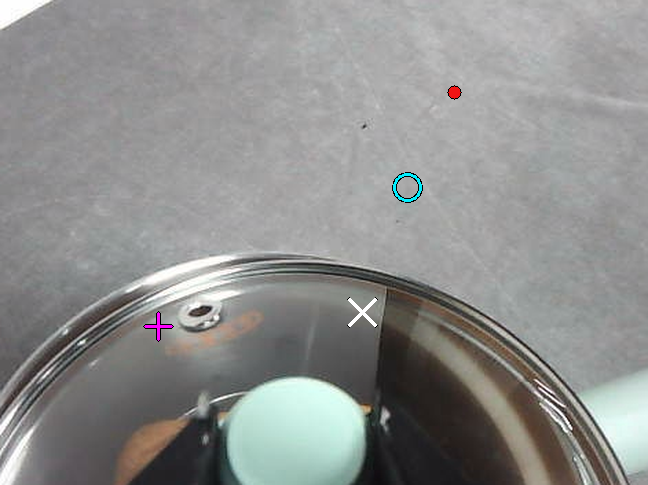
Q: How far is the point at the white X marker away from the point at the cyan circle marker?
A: ~246 mm.
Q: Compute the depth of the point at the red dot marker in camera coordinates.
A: ~482 mm.
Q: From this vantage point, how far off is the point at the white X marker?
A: ~182 mm.
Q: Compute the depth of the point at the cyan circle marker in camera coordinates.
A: ~418 mm.
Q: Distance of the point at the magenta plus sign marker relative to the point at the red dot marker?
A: ~366 mm.
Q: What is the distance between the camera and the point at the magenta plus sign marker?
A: ~174 mm.
